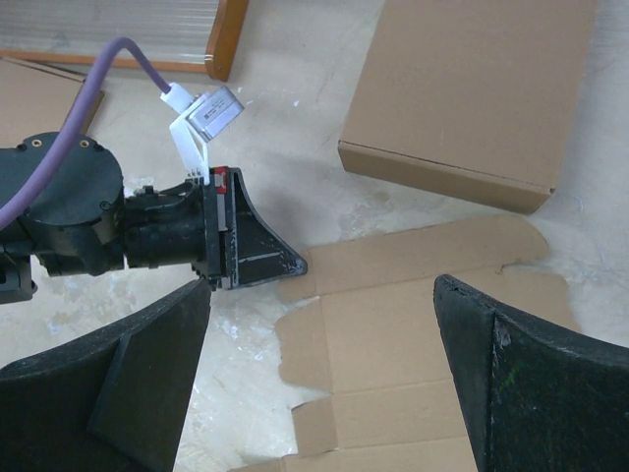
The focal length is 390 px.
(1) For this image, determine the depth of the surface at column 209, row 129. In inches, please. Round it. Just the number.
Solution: 12
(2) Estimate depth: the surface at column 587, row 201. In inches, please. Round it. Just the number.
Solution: 14
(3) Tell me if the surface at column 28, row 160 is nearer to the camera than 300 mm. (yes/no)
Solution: yes
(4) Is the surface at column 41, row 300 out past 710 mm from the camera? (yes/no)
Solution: no
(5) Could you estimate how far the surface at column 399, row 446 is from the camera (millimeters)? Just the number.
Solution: 342
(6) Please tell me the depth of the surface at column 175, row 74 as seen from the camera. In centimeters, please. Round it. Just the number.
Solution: 46
